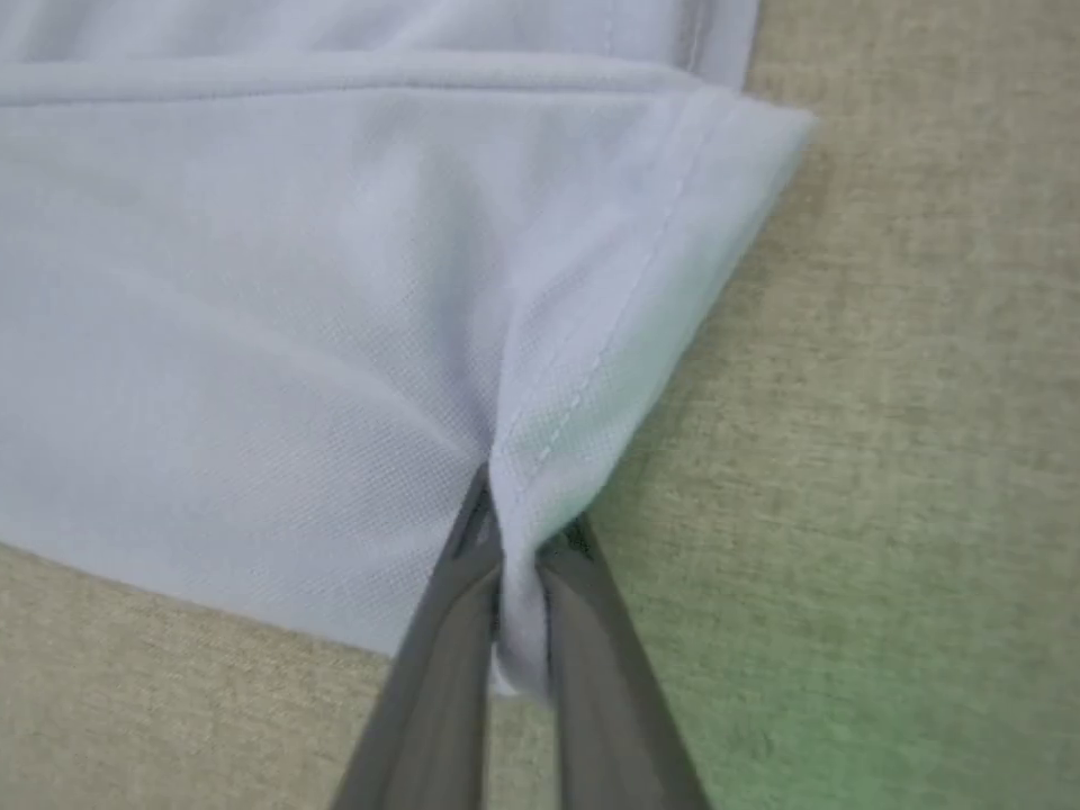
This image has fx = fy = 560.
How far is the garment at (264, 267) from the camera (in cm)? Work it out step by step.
True size ~ 11.0 cm
Opposite edges: (180, 597), (320, 52)
Apparent size = sqrt((320 - 180)**2 + (597 - 52)**2) = 563 px
Distance from the camera = focal length * true size / apparent size = 560 * 11.0 / 563 = 10.9 cm
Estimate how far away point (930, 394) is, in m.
0.084
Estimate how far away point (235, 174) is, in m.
0.109
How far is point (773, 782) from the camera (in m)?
0.088
